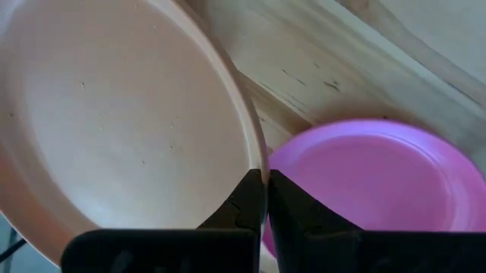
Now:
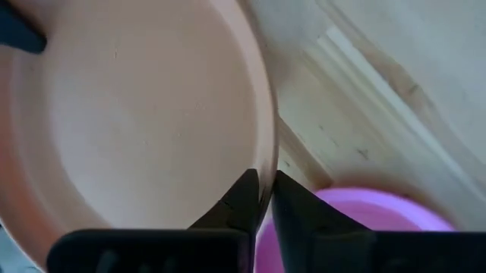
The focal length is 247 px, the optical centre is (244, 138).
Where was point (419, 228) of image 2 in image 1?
[404, 146]
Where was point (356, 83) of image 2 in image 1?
[307, 11]
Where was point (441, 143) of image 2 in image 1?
[408, 52]
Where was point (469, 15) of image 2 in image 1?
out of view
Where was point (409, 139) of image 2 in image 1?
[375, 57]
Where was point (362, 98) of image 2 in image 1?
[317, 27]
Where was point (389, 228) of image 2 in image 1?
[375, 155]
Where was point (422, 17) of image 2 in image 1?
out of view
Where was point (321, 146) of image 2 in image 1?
[289, 90]
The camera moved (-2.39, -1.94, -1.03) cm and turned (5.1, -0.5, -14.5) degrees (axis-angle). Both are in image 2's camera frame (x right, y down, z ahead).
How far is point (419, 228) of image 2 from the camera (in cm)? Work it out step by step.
Same point in image 1: (404, 146)
Lens distortion: small
Corrected for the turn = (404, 146) rotated by (-5.1, 0.5, 14.5) degrees = (399, 209)
Shift in x = 399 - 419 = -20 px
Pixels from centre = 399 - 244 = 155 px
Depth = (focal length * move right - pixels from centre * move ahead) / shift = (247 * (-2.39) - 155 * (-1.03)) / (-20) = (-590.33 - (-159.65)) / (-20) = -430.68 / (-20) = 21.5 cm
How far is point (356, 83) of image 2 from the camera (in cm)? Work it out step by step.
Same point in image 1: (307, 11)
Lens distortion: small
Corrected for the turn = (307, 11) rotated by (-5.1, 0.5, 14.5) degrees = (333, 56)
Shift in y = 56 - 83 = -27 px
Pixels from centre = 56 - 138 = -82 px
Depth = (focal length * move down - pixels from centre * move ahead) / shift = (247 * (-1.94) - (-82) * (-1.03)) / (-27) = (-479.18 - 84.46) / (-27) = -563.64 / (-27) = 20.9 cm
